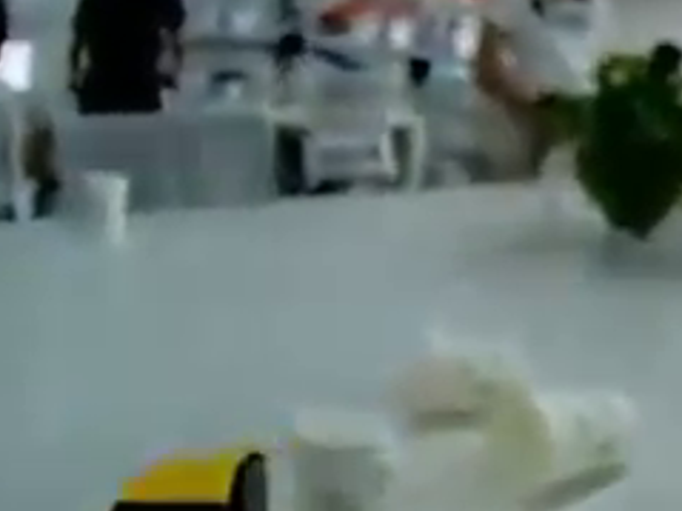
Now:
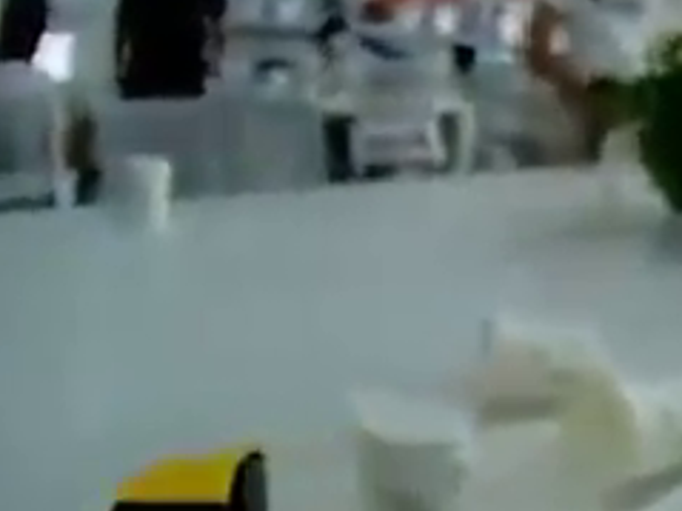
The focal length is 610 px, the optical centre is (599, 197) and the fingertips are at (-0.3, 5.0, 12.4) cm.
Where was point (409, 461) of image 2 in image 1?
[338, 463]
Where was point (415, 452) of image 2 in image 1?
[342, 454]
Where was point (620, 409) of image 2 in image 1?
[534, 420]
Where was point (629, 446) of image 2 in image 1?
[542, 455]
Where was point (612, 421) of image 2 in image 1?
[526, 431]
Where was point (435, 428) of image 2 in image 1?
[361, 433]
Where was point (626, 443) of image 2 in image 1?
[539, 453]
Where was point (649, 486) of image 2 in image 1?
[566, 490]
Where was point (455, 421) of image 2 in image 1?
[380, 427]
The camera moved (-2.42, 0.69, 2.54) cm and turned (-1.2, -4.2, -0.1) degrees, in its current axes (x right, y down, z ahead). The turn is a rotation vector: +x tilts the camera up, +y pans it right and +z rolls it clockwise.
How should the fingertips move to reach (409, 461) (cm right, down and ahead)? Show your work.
Match in image 1: (338, 463)
Lens distortion: too large to triangulate
Depth ≈ 23.4 cm
Right of the camera ≈ -8.1 cm
Down from the camera ≈ 11.2 cm
From the fingertips = (right, down, depth) - fingertips = (-8.1, 11.2, 23.4) - (-0.3, 5.0, 12.4) = (-7.8, 6.2, 11.0) cm
If I closed now, would that point be between the fingertips? no
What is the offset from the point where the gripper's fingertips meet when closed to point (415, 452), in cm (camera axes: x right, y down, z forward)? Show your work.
Match in image 1: (342, 454)
Lens distortion: too large to triangulate
Depth ≈ 23.5 cm
Right of the camera ≈ -7.9 cm
Down from the camera ≈ 10.8 cm
From the fingertips = (right, down, depth) - fingertips = (-7.9, 10.8, 23.5) - (-0.3, 5.0, 12.4) = (-7.6, 5.8, 11.1) cm
If I closed now, would that point be between the fingertips? no
